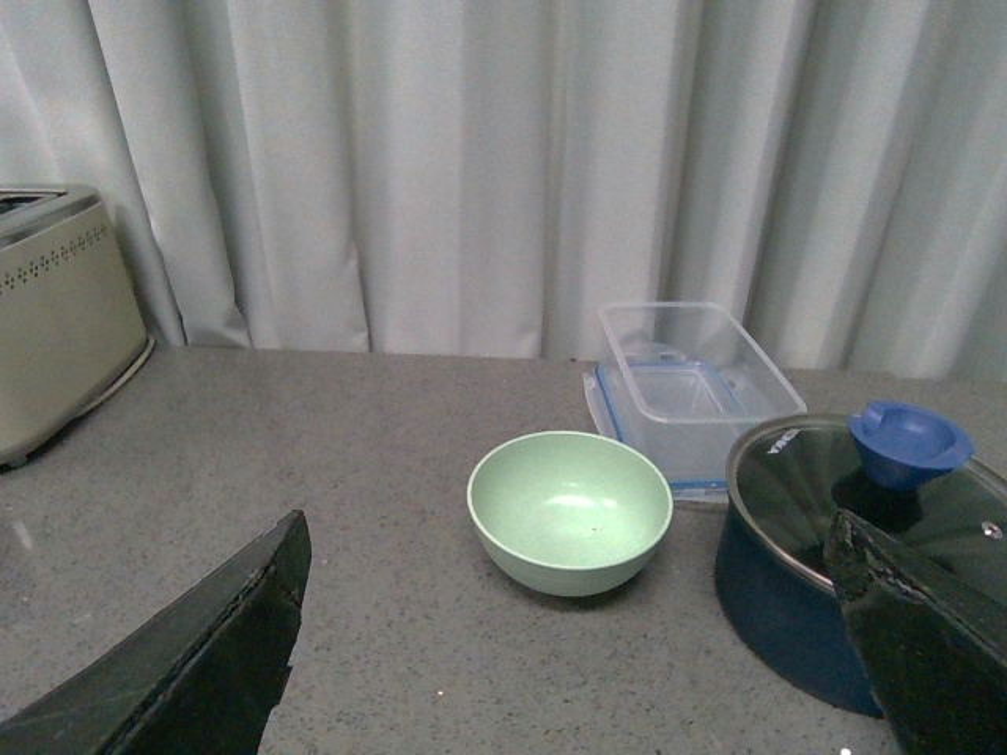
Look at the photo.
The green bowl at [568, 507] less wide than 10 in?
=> Yes
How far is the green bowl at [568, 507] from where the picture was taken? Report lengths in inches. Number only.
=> 19
